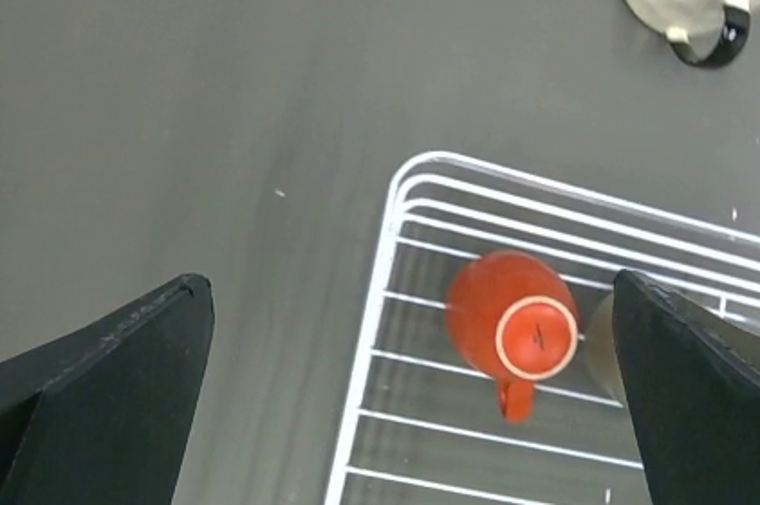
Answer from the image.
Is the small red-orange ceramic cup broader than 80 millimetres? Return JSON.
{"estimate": false}
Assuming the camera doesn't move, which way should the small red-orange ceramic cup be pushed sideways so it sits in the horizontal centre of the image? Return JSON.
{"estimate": "left"}
